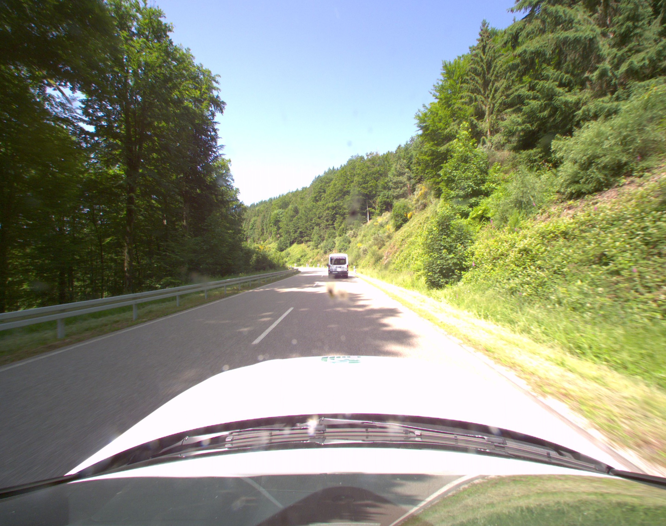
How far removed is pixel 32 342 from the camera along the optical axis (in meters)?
5.44

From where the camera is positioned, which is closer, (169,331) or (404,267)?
(169,331)

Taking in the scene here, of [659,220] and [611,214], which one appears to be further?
[611,214]

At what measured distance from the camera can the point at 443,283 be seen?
11853mm

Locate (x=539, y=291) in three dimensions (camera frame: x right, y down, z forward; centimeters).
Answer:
(592, 88, 732)

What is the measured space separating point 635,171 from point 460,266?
669 cm

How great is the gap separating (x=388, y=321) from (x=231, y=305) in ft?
20.3

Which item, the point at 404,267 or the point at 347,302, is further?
the point at 404,267

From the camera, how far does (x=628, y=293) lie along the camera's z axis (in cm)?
508

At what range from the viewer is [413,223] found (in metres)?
32.9

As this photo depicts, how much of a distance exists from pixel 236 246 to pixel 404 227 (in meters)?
22.8

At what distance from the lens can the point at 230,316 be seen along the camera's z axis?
741 cm

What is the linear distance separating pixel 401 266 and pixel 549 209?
1248cm

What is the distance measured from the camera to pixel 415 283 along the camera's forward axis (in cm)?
1407

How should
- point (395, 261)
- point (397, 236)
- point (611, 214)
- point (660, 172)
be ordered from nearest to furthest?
point (611, 214)
point (660, 172)
point (395, 261)
point (397, 236)

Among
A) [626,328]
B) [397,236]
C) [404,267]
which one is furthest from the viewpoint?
[397,236]

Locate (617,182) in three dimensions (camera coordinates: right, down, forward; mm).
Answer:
(10502, -2944, 9368)

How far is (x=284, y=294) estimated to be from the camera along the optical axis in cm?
1243

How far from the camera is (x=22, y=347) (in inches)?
202

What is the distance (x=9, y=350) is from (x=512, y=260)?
13.6 m

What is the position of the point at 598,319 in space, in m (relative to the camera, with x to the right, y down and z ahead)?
(5.20, 1.13, 4.97)

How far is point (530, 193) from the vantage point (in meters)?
12.2

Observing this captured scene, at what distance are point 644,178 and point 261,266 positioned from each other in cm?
4056
